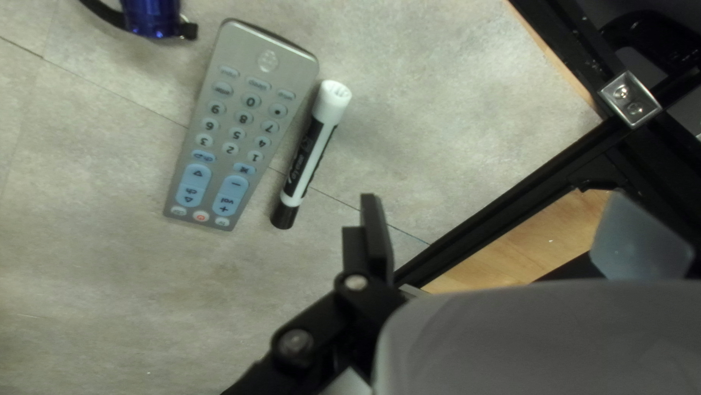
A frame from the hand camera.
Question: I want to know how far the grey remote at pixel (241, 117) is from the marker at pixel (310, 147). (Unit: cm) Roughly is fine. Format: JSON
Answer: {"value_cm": 5}

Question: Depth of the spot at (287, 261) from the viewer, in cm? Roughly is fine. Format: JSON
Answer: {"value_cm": 35}

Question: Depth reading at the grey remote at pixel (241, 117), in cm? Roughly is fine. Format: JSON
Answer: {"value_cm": 21}

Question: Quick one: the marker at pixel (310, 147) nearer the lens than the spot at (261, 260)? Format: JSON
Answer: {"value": true}

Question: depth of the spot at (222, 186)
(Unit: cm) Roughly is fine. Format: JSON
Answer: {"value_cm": 25}

